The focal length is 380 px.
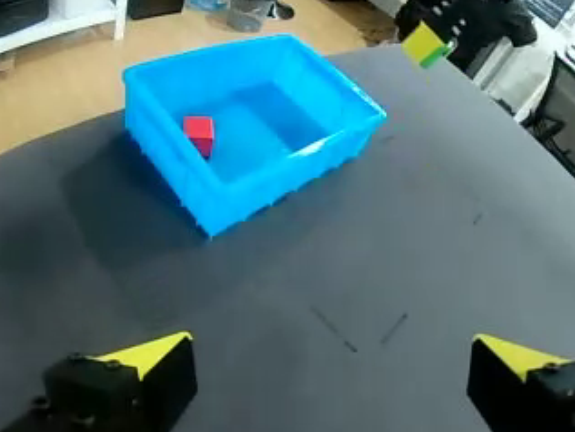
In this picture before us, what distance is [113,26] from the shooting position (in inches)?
63.72

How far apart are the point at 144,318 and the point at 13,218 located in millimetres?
150

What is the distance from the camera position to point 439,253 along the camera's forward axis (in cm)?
39.6

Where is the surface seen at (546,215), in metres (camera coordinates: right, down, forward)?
(0.427, 0.002, 0.528)

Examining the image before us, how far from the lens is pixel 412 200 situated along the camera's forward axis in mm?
433

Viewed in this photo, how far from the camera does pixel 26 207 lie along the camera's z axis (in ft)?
0.92

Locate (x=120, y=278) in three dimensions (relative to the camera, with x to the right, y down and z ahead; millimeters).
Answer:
(-131, 49, 276)

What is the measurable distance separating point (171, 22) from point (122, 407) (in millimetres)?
2112

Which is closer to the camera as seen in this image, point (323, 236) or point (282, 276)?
point (282, 276)

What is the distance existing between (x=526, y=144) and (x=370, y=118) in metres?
0.50

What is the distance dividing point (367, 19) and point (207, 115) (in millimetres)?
2741

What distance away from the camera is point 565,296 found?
42.0 centimetres

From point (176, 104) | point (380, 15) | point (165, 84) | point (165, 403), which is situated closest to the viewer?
point (165, 403)

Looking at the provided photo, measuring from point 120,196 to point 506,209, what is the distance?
50.0 centimetres

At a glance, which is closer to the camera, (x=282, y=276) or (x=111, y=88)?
(x=282, y=276)

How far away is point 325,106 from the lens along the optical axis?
439 mm

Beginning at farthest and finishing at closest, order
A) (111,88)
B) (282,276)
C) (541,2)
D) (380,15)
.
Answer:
1. (380,15)
2. (541,2)
3. (111,88)
4. (282,276)

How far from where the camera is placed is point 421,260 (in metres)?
0.38

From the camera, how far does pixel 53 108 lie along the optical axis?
123.6 cm

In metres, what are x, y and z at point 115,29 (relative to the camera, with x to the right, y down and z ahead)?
(-0.854, -0.872, 1.549)

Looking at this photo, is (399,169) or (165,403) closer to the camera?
(165,403)

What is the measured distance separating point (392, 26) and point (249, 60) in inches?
111.15

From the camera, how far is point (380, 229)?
0.39 meters
